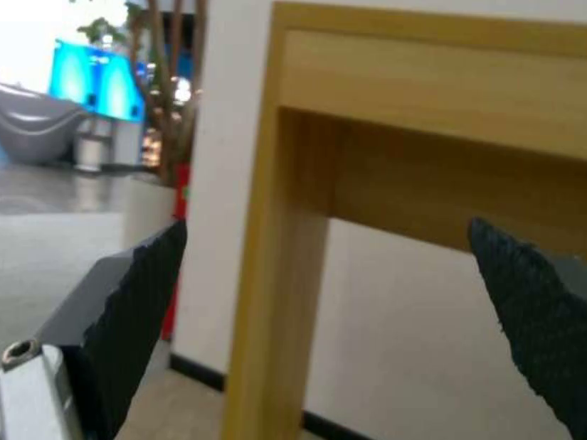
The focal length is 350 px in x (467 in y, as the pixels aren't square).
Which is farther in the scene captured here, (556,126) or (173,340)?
(173,340)

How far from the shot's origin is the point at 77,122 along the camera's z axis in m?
5.014

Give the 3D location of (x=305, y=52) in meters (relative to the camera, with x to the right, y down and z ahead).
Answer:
(0.015, -0.152, 0.420)

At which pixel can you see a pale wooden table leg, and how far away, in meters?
(272, 289), 0.560 meters

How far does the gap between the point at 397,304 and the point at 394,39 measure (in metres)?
0.739

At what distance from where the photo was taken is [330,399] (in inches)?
43.11

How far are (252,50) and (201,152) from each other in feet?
1.058

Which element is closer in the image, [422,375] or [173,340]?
[422,375]

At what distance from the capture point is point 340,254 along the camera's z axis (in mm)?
1059

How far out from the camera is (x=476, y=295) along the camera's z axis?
3.078ft

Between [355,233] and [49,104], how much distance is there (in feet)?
17.057

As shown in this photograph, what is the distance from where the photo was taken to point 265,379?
58.3cm

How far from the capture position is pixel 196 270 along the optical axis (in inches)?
50.52

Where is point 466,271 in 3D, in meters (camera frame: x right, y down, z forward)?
(0.482, 0.107, 0.946)

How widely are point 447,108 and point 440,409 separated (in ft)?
2.765

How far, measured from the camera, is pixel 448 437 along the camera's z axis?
979mm

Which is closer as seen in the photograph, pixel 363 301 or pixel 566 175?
pixel 566 175

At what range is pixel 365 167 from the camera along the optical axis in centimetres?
74.0
